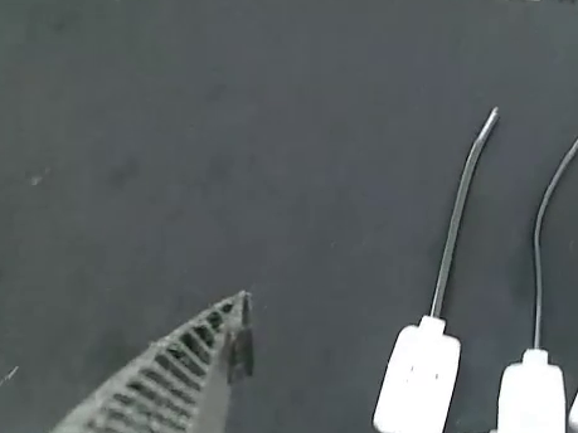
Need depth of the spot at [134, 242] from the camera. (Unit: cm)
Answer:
29.7 cm
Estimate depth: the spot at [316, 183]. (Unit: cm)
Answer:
30.3 cm
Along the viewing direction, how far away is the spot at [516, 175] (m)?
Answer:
0.303 m
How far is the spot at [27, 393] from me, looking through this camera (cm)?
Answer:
28.1 cm
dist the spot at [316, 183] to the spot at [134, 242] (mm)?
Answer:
100 mm
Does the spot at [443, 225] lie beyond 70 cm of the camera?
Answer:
no
